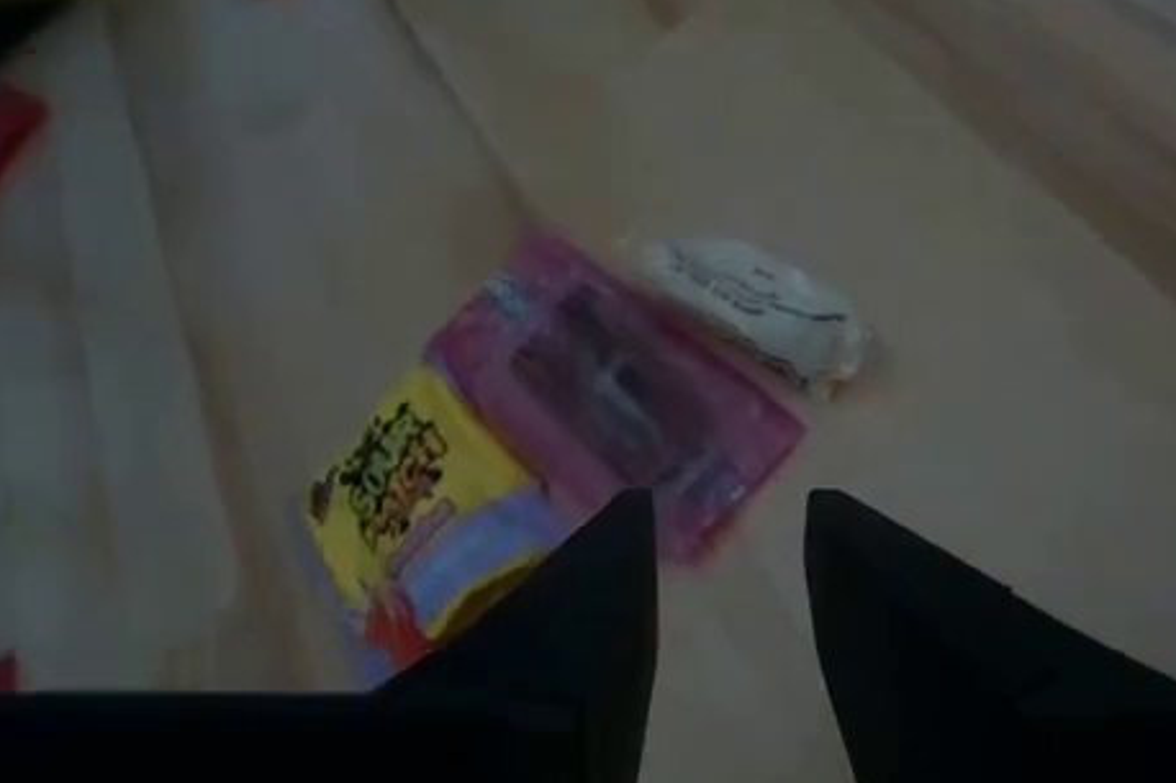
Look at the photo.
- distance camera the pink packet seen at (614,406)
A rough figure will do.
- Around 23 centimetres.
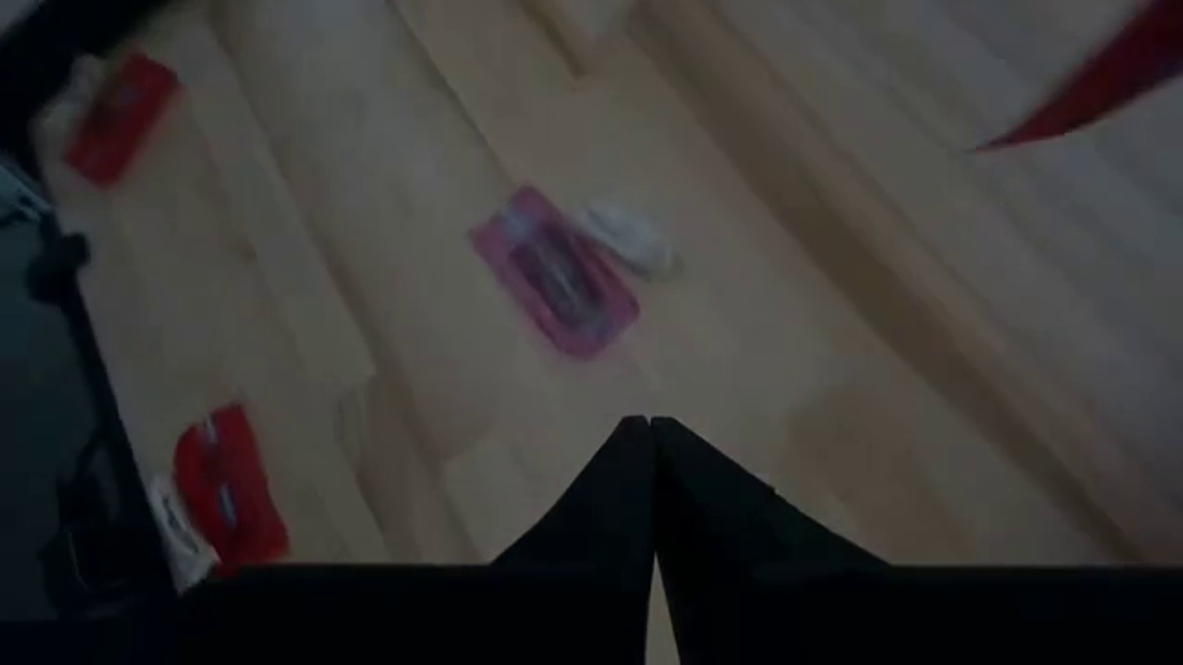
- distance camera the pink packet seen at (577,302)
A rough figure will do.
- Around 35 centimetres.
